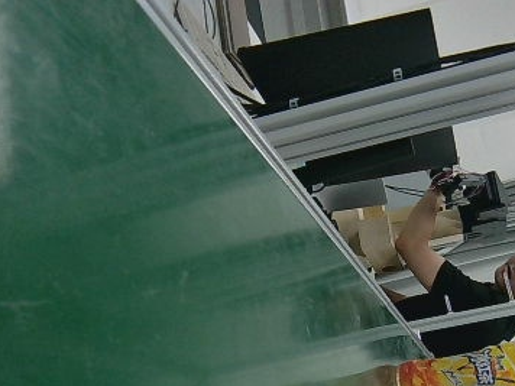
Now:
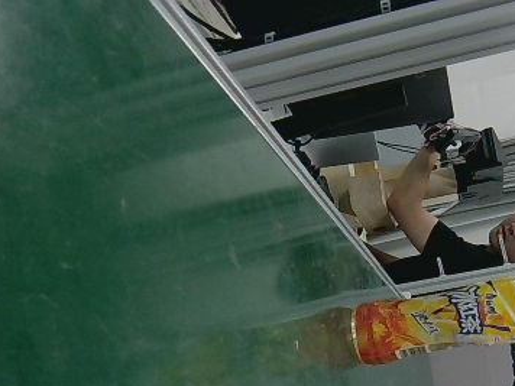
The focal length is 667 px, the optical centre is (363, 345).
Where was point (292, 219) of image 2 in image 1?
[320, 265]
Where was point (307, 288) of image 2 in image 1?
[333, 326]
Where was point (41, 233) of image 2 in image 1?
[152, 286]
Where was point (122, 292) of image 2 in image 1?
[203, 331]
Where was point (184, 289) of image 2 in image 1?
[243, 329]
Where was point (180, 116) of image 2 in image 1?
[236, 184]
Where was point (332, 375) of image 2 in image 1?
out of view
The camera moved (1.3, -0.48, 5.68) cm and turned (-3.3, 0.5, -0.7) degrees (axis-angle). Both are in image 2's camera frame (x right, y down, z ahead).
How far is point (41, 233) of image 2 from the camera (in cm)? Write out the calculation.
In image 1: (152, 286)
Lens distortion: small
Without the rotation = (152, 286) rotated by (3.3, -0.5, 0.7) degrees = (145, 244)
Parallax in x = 145 - 41 = 104 px
Pixels from centre = 145 - 363 = -218 px
Depth = (focal length * move right - pixels from centre * move ahead) / parallax = (667 * 1.3 - (-218) * 5.68) / 104 = (867.1 - (-1238.24)) / 104 = 2105.34 / 104 = 20.2 cm
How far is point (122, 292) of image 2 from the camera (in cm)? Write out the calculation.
In image 1: (203, 331)
Lens distortion: small
Without the rotation = (203, 331) rotated by (3.3, -0.5, 0.7) degrees = (197, 290)
Parallax in x = 197 - 122 = 75 px
Pixels from centre = 197 - 363 = -166 px
Depth = (focal length * move right - pixels from centre * move ahead) / parallax = (667 * 1.3 - (-166) * 5.68) / 75 = (867.1 - (-942.88)) / 75 = 1809.98 / 75 = 24.1 cm
